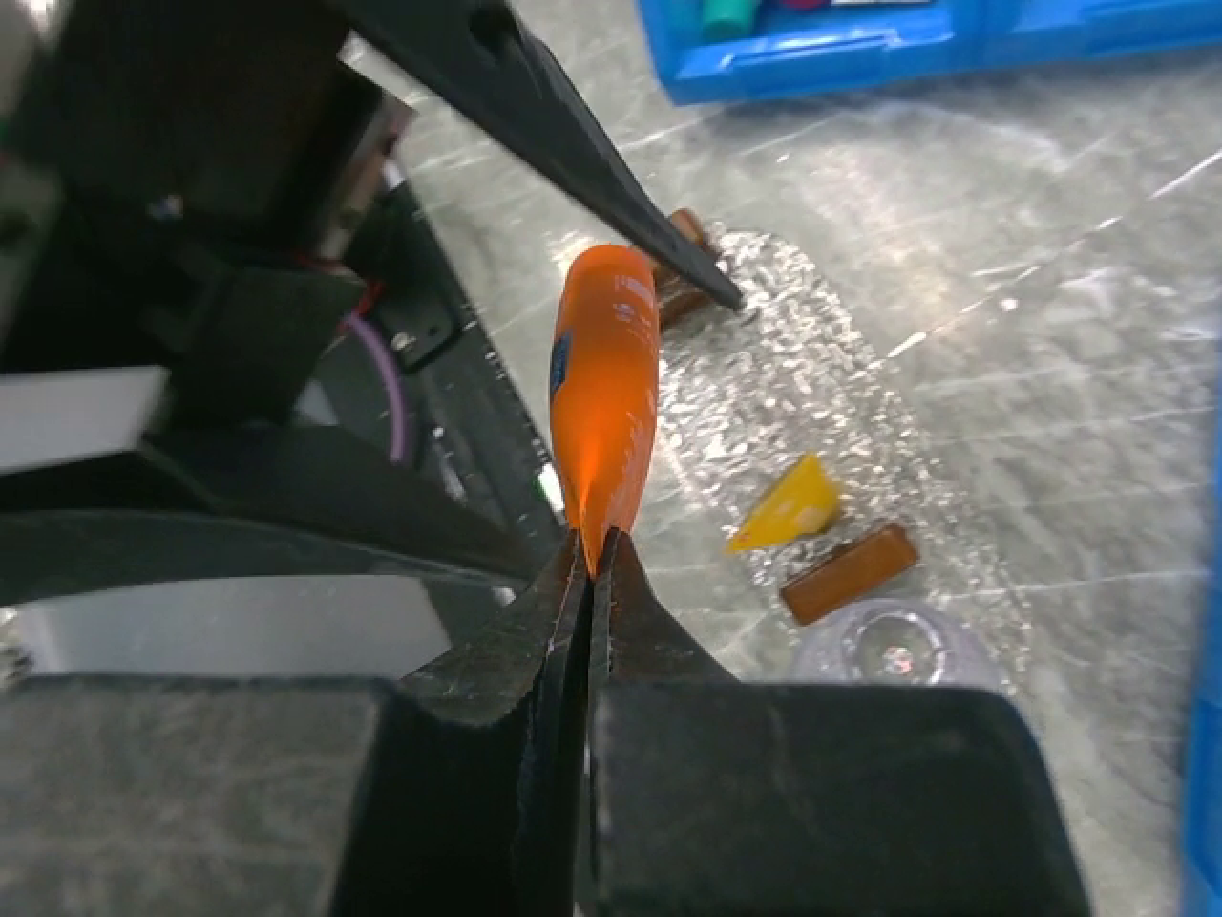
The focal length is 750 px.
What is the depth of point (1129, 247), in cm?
35.3
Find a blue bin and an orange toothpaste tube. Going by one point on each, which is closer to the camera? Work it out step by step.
Blue bin: pixel (850, 46), depth: about 35.0 cm
Orange toothpaste tube: pixel (608, 342), depth: about 17.8 cm
Depths: 17.8 < 35.0
Closer to the camera: orange toothpaste tube
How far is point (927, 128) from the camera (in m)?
0.387
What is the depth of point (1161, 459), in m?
0.346
